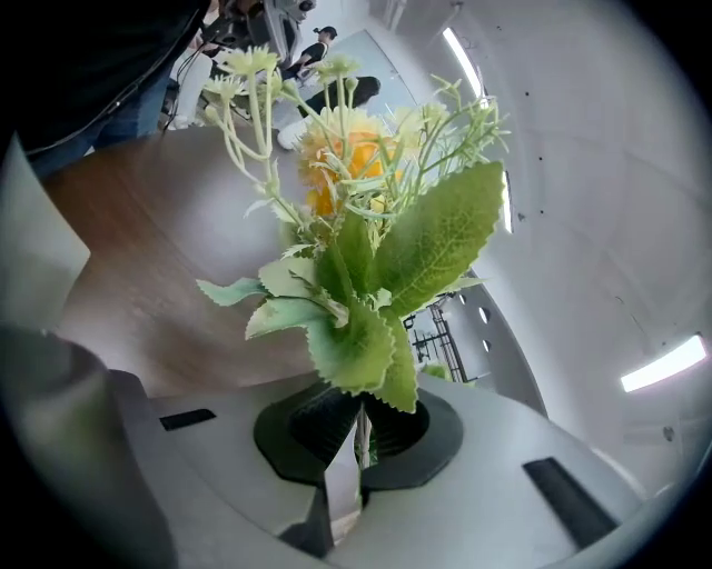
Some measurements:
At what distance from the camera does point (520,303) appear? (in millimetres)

~2600 mm.

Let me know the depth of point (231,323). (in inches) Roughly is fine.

~8 in.

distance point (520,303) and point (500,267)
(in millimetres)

~1027 mm.

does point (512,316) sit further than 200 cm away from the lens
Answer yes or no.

Yes.

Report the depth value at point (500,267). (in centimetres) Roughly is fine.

~327 cm.

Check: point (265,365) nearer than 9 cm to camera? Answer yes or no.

No.

